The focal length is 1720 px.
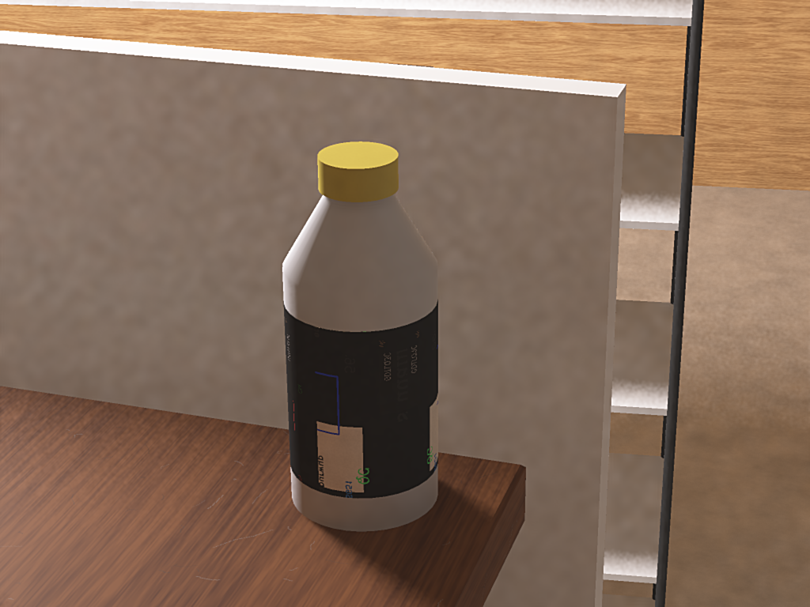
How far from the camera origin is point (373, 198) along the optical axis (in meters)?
0.631

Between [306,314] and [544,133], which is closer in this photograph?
[306,314]

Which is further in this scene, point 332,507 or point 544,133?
point 544,133

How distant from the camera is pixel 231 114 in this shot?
82.7 centimetres

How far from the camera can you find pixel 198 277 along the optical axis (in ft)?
2.854

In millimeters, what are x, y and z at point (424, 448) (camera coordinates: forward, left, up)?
(670, -8, -57)

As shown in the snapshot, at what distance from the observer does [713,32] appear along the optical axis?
314.6 centimetres

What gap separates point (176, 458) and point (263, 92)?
0.628 feet

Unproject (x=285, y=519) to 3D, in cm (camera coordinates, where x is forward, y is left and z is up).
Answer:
(68.0, 4.7, -8.6)

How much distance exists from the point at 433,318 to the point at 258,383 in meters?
0.248

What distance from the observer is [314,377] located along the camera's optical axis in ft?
2.133

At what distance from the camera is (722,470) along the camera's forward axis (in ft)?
7.536

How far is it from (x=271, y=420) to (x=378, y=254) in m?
0.277

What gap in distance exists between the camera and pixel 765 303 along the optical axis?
2780mm

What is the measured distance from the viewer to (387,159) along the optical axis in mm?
634

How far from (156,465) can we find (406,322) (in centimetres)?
14.5

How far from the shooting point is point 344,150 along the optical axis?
643mm

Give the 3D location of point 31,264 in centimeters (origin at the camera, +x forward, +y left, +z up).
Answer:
(89.9, 19.5, 2.0)

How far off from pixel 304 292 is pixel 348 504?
0.088 m

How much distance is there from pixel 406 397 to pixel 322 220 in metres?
0.075
